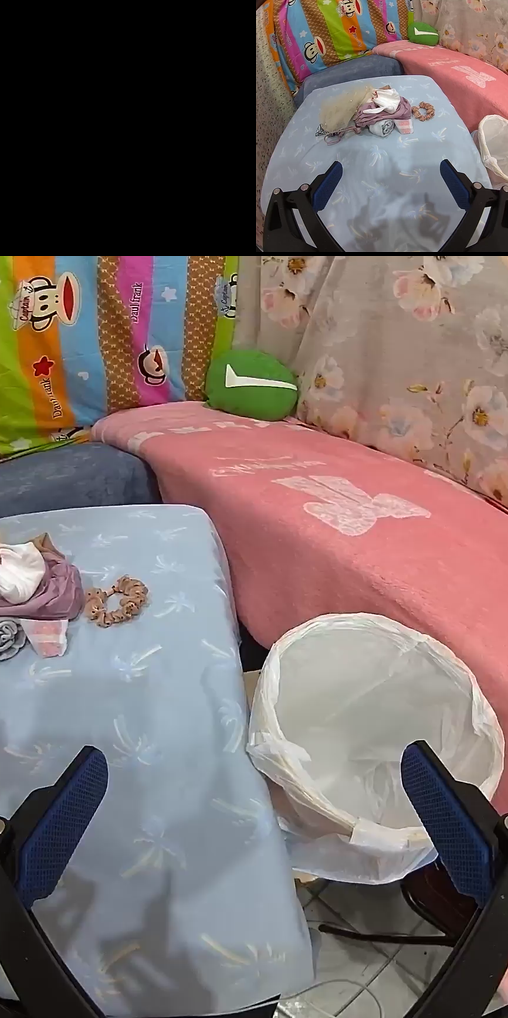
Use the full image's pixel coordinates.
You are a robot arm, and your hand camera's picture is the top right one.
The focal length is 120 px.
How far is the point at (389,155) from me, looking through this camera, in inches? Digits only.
10.3
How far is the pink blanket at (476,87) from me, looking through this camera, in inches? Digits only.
14.2
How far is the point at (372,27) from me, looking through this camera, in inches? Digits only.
31.6
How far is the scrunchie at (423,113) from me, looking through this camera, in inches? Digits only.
13.5
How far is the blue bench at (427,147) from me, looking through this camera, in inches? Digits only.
10.3
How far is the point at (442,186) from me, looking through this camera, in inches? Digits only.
7.6
